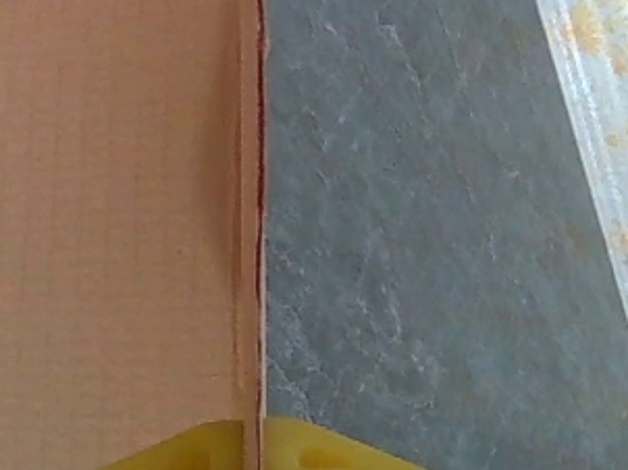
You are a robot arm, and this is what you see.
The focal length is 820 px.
> Camera-to-pixel (x=184, y=55) range?
(A) 7 cm
(B) 12 cm
B
> How far from the camera would you say pixel (x=577, y=335) is?
(A) 11 cm
(B) 49 cm
(C) 5 cm
(D) 23 cm
B
> Give me the range from the camera to pixel (x=535, y=342).
(A) 44 cm
(B) 21 cm
(C) 10 cm
A
> Could you estimate how far pixel (x=441, y=221) is from the camera?
(A) 80 cm
(B) 37 cm
(C) 17 cm
B
